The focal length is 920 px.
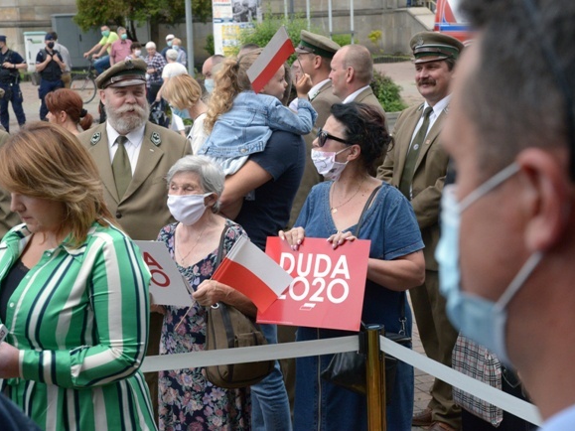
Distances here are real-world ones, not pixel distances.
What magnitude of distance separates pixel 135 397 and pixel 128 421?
102mm

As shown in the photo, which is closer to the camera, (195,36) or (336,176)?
(336,176)

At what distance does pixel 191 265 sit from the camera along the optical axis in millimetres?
4601

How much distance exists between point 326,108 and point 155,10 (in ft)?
96.8

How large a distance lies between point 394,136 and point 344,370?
2.26 meters

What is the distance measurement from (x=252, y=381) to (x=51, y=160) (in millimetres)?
1669

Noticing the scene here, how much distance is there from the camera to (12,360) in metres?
2.98

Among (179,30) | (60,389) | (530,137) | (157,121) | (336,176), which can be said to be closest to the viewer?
(530,137)

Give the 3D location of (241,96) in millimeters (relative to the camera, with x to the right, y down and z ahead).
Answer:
(-272, -707, 5500)

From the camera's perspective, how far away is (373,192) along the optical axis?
4559 mm

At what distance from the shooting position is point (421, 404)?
6.36 metres

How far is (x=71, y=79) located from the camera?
26.5 metres

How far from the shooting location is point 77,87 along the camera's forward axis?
93.4 ft

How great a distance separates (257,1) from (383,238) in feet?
37.0

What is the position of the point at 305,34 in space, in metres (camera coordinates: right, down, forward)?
(0.15, -1.48, 7.54)

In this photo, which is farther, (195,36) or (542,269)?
(195,36)

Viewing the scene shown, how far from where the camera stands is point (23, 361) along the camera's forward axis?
299 cm

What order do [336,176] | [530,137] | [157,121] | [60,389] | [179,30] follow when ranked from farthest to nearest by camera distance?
[179,30] > [157,121] > [336,176] > [60,389] > [530,137]

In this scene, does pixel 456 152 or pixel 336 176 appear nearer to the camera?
pixel 456 152

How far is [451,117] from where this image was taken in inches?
41.8

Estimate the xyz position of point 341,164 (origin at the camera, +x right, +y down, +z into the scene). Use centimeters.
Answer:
(27, -26, 468)

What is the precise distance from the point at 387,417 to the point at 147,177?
1.96 m

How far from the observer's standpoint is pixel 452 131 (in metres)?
1.05
